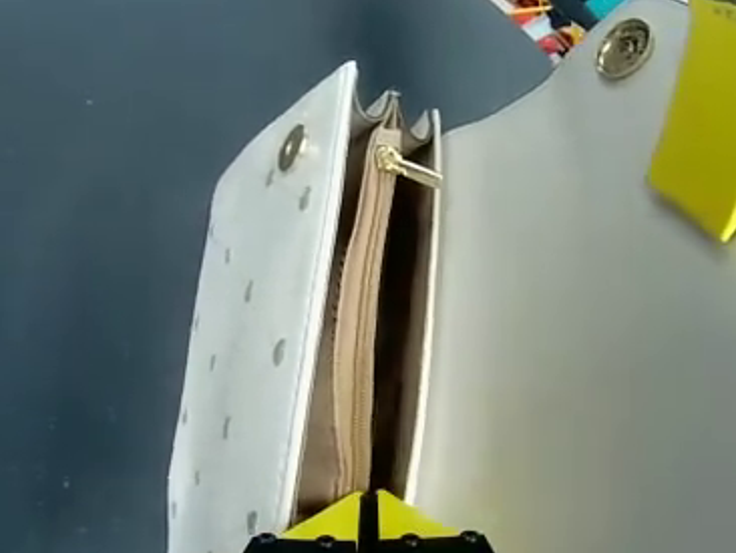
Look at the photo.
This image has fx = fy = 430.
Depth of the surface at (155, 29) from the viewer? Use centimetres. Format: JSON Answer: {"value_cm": 22.1}
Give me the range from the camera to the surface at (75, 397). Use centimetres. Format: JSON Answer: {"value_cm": 15.6}
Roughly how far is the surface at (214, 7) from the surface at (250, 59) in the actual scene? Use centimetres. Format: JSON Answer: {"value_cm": 5.8}
